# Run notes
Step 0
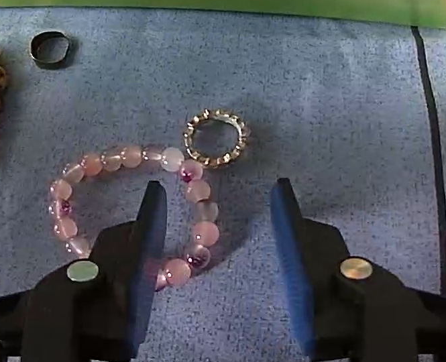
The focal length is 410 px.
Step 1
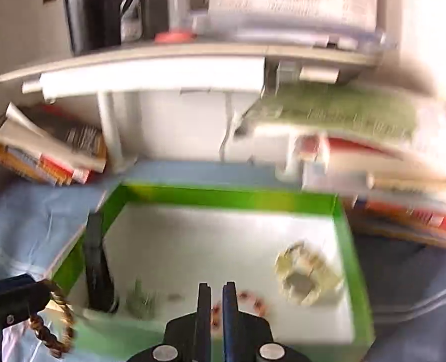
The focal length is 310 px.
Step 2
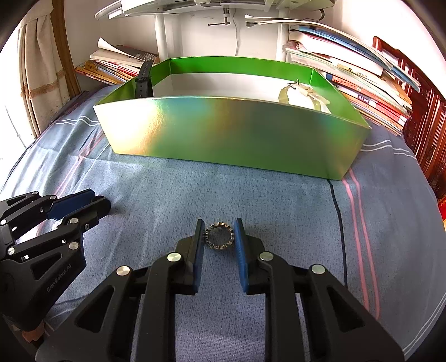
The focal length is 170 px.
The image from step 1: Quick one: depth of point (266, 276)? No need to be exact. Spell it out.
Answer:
Thirty-three centimetres
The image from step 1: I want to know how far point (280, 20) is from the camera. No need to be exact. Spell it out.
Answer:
Twenty-nine centimetres
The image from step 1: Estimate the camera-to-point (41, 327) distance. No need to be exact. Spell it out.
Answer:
Fifteen centimetres
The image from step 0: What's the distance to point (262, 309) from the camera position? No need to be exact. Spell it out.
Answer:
Twelve centimetres
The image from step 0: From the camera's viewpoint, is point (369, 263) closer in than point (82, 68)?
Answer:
Yes
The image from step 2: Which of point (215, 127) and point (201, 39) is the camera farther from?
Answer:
Point (201, 39)
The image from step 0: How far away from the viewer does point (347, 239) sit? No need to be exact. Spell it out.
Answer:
Thirteen centimetres
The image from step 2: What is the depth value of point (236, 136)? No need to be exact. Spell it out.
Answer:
Fourteen centimetres
